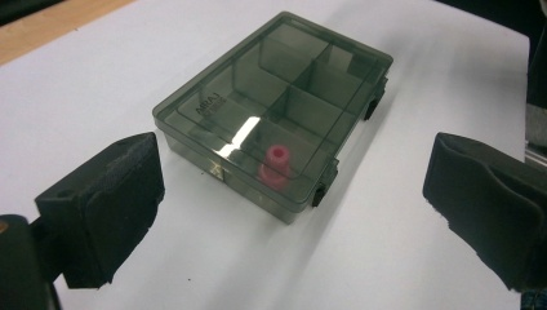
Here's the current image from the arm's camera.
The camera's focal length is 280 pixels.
How wide is the pink spool where the fingers would close on it, in inches? -> 0.7 inches
What's the depth of the pink spool in this frame, in inches? -> 7.6 inches
Length of the straight line joining the box located at [258, 119] and the pink spool located at [274, 169], in inches? -> 1.9 inches
